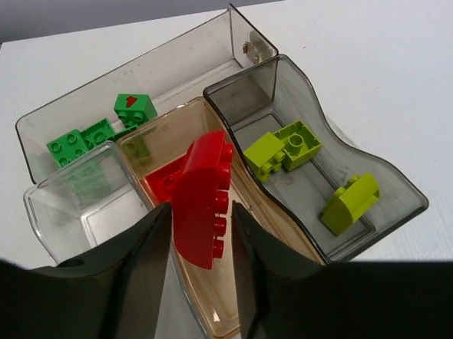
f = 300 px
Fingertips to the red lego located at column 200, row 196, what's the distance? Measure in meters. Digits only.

0.019

